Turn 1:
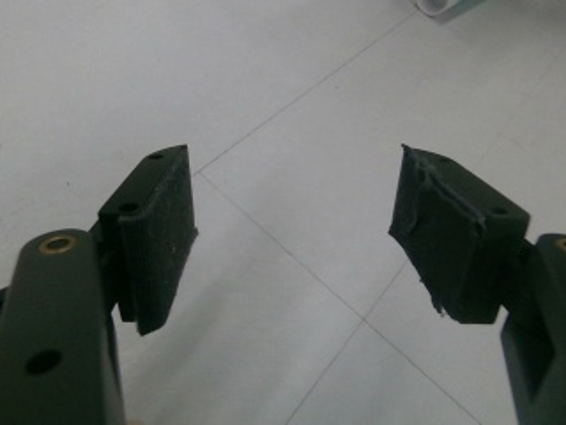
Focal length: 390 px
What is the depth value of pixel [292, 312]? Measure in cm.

14.6 cm

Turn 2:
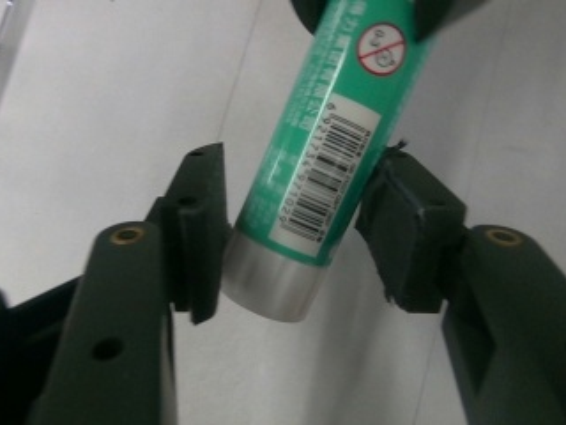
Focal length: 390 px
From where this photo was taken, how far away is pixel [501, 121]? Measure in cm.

12.1 cm

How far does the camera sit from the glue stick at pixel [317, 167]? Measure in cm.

7.5 cm

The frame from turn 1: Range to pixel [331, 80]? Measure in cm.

21.4 cm

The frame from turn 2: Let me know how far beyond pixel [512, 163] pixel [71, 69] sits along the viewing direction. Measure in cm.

7.5 cm

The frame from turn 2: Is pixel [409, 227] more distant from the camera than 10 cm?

no

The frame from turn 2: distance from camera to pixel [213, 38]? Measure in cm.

16.6 cm

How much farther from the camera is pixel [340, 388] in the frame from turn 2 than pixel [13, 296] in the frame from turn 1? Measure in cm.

5.8 cm

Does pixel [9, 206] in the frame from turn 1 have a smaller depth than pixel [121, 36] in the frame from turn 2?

yes

